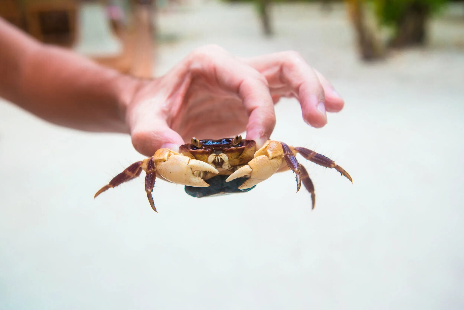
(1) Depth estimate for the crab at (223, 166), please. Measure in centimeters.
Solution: about 34.2 cm
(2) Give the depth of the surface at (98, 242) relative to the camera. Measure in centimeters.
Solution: about 45.6 cm
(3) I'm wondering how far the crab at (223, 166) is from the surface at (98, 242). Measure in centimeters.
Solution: about 17.7 cm
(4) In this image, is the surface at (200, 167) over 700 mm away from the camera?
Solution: nope
